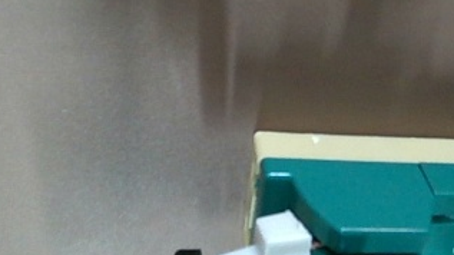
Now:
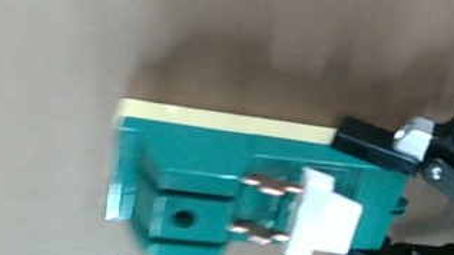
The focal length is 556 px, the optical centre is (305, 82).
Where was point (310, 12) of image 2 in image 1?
out of view
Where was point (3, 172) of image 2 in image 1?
[115, 229]
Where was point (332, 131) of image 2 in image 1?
out of view
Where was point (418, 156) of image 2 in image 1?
out of view
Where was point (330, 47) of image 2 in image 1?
out of view
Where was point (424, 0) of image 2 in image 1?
out of view
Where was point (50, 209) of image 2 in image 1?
out of view
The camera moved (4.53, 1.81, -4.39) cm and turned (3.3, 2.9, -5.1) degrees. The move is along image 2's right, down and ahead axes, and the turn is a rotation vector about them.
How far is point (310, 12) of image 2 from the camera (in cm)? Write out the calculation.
Same point in image 1: out of view, so can't triangulate
Depth by eye ≈ 22.1 cm
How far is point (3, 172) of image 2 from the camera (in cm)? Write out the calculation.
Same point in image 1: (115, 229)
Lens distortion: small
With the camera's turn undone = (115, 229) rotated by (-3.3, -2.9, 5.1) degrees = (65, 248)
Disparity in y = 248 - 172 = 76 px
Pixels from centre = 248 - 82 = 166 px
Depth = (focal length * move down - pixels from centre * move ahead) / disparity = (556 * 1.81 - 166 * (-4.39)) / 76 = (1006.36 - (-728.74)) / 76 = 1735.1 / 76 = 22.8 cm
